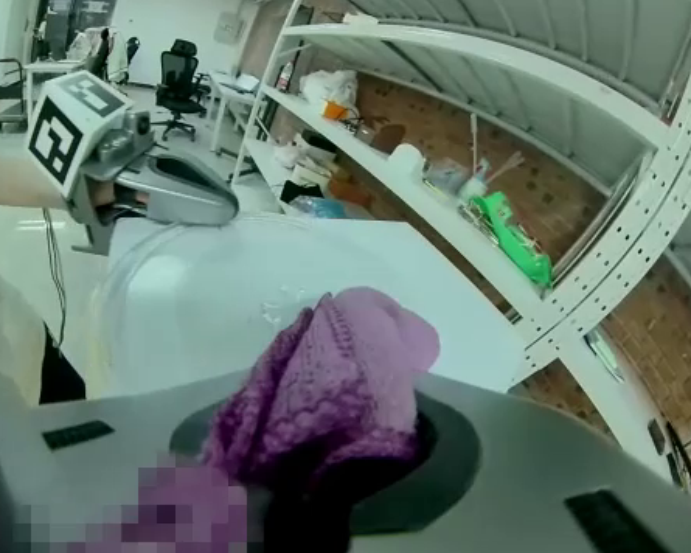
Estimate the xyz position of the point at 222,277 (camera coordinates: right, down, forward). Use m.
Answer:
(-0.096, 0.002, 0.170)

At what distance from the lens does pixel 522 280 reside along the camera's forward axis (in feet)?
1.472

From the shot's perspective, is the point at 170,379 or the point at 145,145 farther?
the point at 145,145

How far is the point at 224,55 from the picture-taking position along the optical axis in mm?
3280

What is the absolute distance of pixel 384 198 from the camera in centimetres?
147.4

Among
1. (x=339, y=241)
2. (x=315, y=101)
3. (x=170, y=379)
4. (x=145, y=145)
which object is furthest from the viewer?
(x=315, y=101)

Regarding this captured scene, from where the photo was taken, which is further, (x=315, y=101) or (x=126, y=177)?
(x=315, y=101)

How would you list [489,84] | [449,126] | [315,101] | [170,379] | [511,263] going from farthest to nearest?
[315,101] → [449,126] → [489,84] → [511,263] → [170,379]

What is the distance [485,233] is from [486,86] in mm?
586

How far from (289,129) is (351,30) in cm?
182.8

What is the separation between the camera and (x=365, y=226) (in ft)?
1.158

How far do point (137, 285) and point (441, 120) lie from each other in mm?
1458

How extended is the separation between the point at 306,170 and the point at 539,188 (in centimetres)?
115.0

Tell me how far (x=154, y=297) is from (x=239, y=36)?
6.232 meters

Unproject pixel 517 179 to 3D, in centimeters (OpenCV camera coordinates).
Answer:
(79.4, -41.6, 88.3)

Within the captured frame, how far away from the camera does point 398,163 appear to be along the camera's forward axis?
67.8 cm

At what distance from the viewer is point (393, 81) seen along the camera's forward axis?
45.84 inches

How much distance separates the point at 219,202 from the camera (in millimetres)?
183

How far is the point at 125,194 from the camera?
0.140m

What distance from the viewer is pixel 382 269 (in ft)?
0.936

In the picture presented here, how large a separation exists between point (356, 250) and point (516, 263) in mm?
450

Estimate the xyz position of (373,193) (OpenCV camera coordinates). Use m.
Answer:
(0.196, -0.564, 1.530)

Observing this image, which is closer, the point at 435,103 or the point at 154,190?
the point at 154,190
